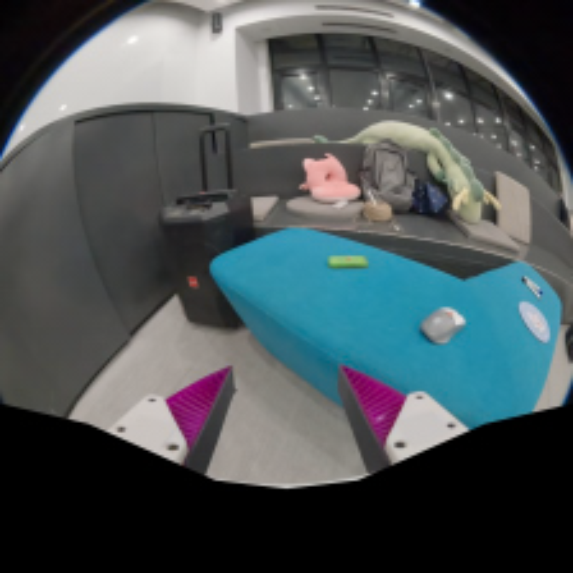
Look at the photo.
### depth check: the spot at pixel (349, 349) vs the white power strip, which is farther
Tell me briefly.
I'd need a view that shows the white power strip, and this one doesn't.

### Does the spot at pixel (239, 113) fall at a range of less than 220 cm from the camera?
Yes.

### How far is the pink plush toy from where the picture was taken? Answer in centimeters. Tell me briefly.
I'd say 124.6 cm.

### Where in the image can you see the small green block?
(346, 259)

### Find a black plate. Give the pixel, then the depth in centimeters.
I don't see a black plate.

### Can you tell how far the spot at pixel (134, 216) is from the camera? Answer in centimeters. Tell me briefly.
Estimated at 85.9 cm.

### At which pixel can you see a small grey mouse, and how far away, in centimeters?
(446, 323), 35.5 cm

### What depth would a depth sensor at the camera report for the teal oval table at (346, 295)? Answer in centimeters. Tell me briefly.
About 51.8 cm.

